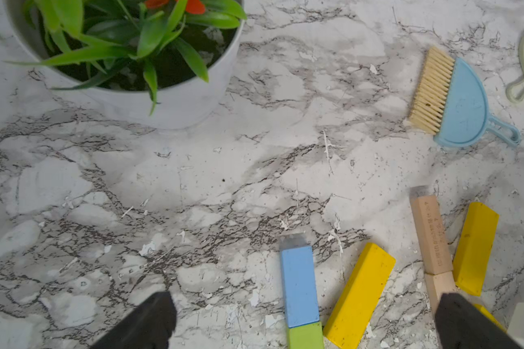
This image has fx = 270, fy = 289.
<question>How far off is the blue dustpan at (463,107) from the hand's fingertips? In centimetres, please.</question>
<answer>34.6</answer>
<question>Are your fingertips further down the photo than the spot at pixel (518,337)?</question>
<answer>no</answer>
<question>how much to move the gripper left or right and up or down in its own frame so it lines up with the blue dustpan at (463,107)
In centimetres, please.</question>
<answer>right by 20.7, down by 2.7</answer>
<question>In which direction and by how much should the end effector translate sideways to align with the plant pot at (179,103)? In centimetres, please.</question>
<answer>left by 8.1</answer>
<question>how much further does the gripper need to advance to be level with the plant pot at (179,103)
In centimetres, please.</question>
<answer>11.1</answer>
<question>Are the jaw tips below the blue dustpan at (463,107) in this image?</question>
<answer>yes</answer>
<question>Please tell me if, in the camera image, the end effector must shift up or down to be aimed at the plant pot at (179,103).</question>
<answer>up</answer>
